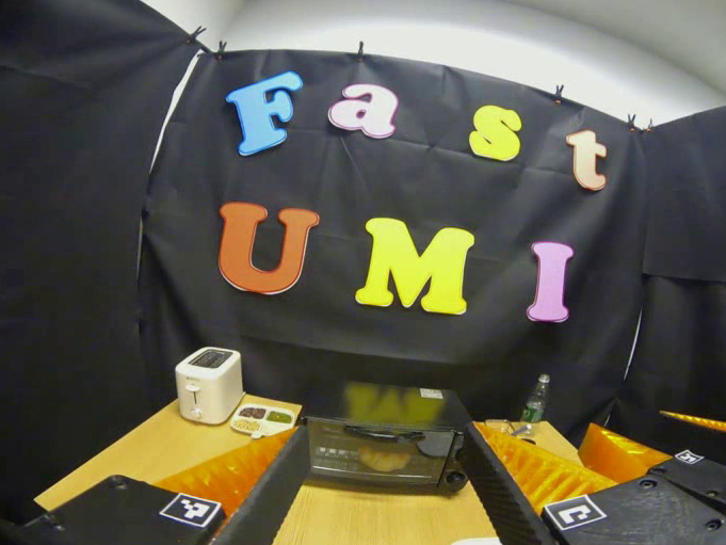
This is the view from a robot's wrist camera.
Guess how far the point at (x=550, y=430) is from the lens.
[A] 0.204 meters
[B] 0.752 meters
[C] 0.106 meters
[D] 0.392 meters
[B] 0.752 meters
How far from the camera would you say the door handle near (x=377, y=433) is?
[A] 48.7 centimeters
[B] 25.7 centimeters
[A] 48.7 centimeters
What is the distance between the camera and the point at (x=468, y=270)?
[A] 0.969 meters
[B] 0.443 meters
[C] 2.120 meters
[A] 0.969 meters
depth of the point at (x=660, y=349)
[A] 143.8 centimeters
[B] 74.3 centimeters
[B] 74.3 centimeters
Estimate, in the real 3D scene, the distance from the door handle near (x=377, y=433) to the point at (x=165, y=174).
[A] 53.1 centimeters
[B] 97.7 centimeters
[B] 97.7 centimeters
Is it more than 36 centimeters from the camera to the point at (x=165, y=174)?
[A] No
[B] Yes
[B] Yes
